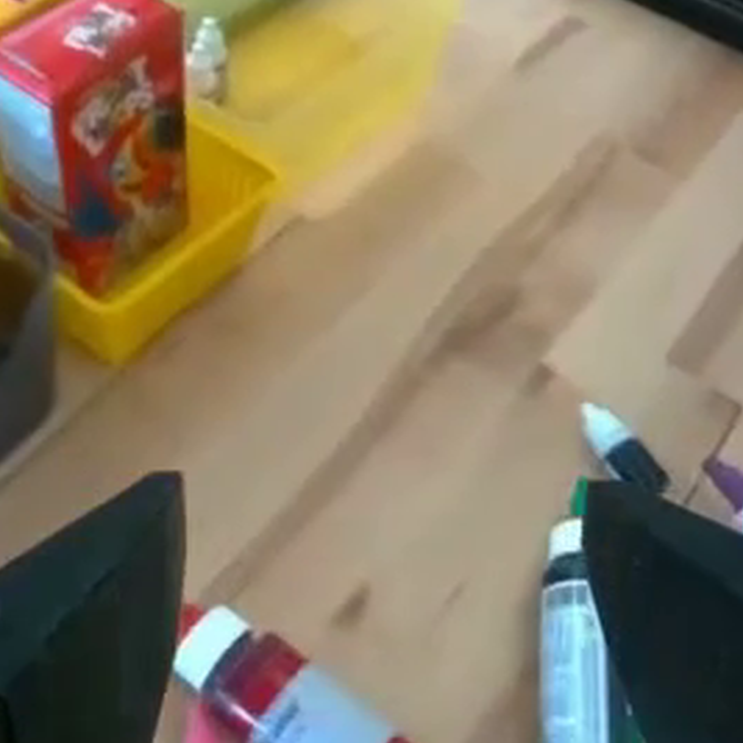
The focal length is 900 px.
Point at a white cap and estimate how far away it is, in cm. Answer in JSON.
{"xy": [221, 627], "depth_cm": 30.7}
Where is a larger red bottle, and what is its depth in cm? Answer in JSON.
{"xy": [318, 738], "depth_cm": 28.4}
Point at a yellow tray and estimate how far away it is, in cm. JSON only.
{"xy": [109, 324], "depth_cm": 36.6}
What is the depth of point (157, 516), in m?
0.092
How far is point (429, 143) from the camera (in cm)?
51.3
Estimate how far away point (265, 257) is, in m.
0.449
